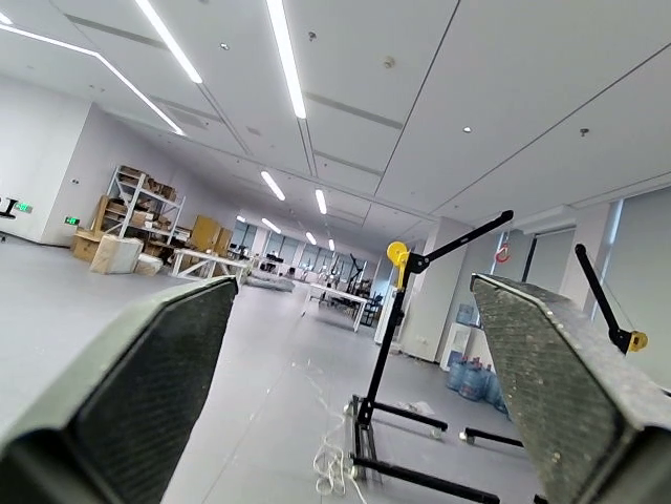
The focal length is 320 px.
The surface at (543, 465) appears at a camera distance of 66 mm.
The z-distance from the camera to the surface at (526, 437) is 72 mm.
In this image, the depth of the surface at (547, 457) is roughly 65 mm.
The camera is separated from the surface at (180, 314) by 72 mm.
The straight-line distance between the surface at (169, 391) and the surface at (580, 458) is 81 mm.
